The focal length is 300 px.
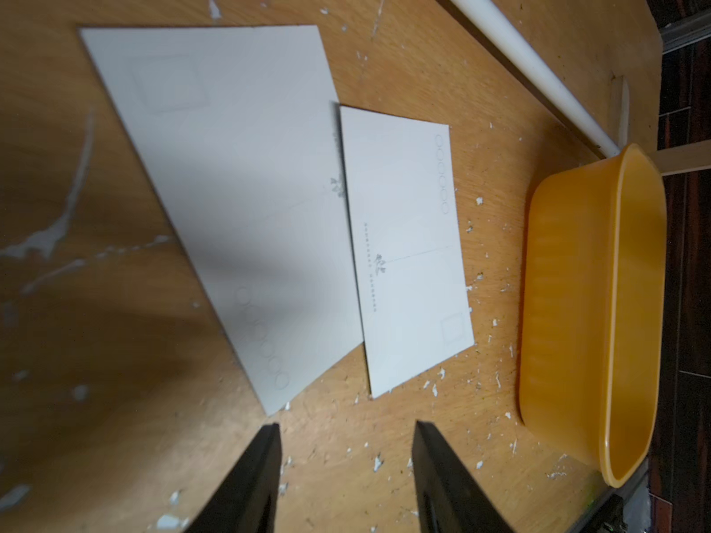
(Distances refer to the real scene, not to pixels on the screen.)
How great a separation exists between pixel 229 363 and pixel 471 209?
185 mm

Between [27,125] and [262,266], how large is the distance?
0.081m

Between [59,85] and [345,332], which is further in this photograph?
[345,332]

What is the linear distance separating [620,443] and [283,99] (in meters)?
0.381

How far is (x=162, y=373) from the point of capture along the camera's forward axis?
10.5 cm

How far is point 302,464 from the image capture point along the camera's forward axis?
0.463 feet

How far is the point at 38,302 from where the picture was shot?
0.085m

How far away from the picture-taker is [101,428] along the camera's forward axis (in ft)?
0.311

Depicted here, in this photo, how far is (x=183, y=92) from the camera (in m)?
0.107

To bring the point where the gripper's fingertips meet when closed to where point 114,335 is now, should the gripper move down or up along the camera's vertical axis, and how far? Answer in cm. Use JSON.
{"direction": "up", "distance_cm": 3.0}

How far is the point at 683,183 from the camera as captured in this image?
0.569m

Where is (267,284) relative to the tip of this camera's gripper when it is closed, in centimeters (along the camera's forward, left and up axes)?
(3.4, 3.4, 4.4)

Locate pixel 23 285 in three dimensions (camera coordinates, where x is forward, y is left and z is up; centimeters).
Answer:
(8.3, 9.8, -0.5)

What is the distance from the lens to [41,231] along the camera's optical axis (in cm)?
8.5

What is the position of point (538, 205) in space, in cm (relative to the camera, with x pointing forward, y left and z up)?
(26.1, -15.4, 4.8)

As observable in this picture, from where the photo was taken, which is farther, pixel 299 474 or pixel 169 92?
pixel 299 474

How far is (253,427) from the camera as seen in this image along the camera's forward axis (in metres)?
0.126

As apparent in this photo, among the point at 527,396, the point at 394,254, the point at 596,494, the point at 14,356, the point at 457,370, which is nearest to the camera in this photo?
the point at 14,356

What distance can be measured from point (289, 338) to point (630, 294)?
0.362 meters

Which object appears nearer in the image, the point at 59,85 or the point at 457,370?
the point at 59,85

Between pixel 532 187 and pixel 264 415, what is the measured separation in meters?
0.278

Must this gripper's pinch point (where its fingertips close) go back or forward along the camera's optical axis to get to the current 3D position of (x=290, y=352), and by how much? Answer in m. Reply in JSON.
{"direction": "forward", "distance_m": 0.041}

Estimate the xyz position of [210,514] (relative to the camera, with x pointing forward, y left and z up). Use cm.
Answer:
(5.8, 2.9, -4.7)

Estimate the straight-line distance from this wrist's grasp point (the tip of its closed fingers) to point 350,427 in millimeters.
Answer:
70

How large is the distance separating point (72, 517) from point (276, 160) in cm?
13.7

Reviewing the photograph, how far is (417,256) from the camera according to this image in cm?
18.6

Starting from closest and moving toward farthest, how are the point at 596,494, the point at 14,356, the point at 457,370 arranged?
the point at 14,356
the point at 457,370
the point at 596,494
